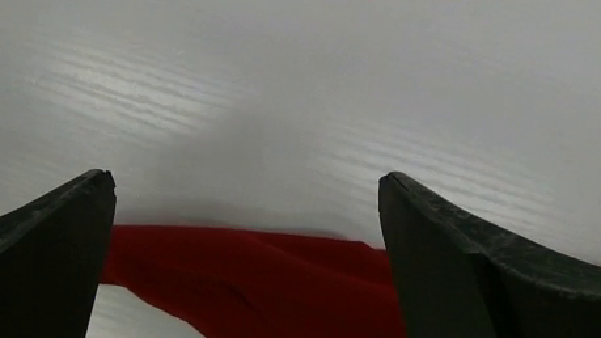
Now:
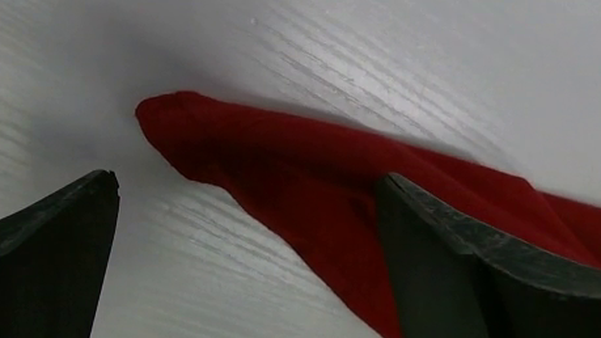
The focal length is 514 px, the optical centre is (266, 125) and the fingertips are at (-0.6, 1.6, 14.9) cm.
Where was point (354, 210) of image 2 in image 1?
[227, 290]
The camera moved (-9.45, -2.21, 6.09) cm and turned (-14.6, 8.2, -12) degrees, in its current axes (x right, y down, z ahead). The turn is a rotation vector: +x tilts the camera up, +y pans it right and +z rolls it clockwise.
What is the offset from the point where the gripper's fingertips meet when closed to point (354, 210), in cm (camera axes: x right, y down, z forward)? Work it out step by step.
Match in image 1: (227, 290)
Lens distortion: small
With the camera's turn undone = (227, 290) rotated by (14.6, -8.2, 12) degrees = (136, 138)
Disparity in x = 136 - 354 = -218 px
Pixels from centre = 136 - 266 = -130 px
Depth = (focal length · move right - pixels from centre · move ahead) / disparity = (514 · (-9.45) - (-130) · 6.09) / (-218) = (-4857.3 - (-791.7)) / (-218) = -4065.6 / (-218) = 18.6 cm
Right of the camera = (x - centre x) · depth / focal length = (354 - 266) · 18.6 / 514 = 3.2 cm
Down from the camera = (y - centre y) · depth / focal length = (210 - 125) · 18.6 / 514 = 3.1 cm
Offset = (right, down, depth) - fingertips = (3.2, 3.1, 18.6) - (-0.6, 1.6, 14.9) = (3.8, 1.5, 3.7) cm
Between the fingers? no
